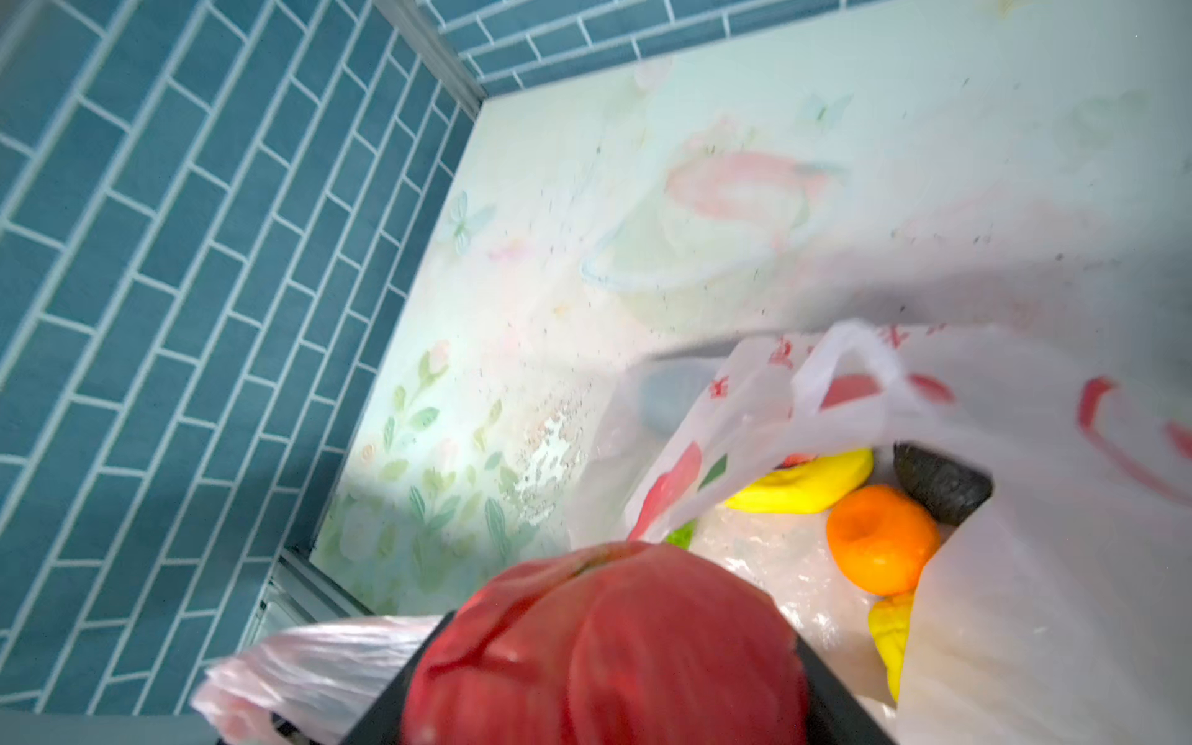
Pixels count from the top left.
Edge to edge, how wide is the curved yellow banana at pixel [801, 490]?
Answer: 3.3 centimetres
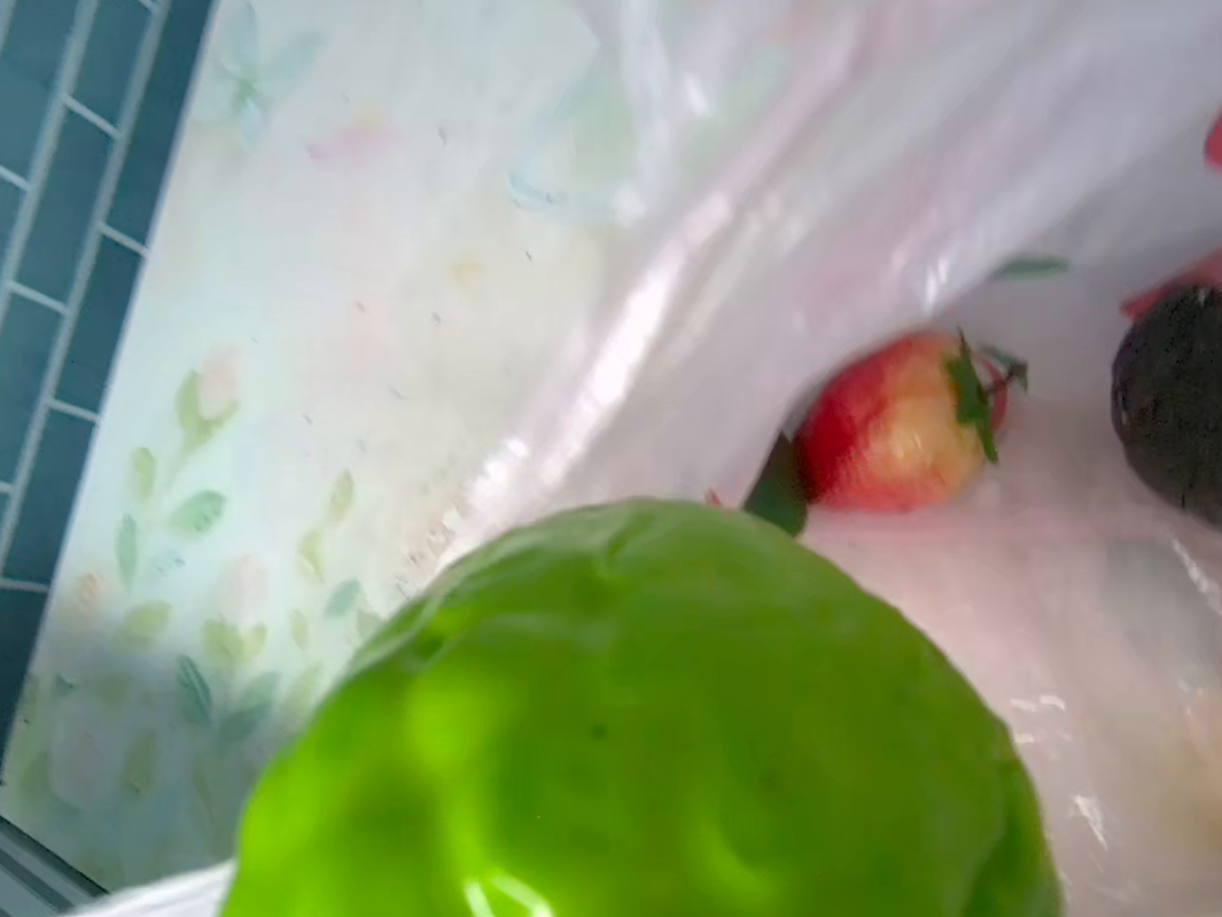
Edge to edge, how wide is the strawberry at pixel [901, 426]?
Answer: 6.7 centimetres
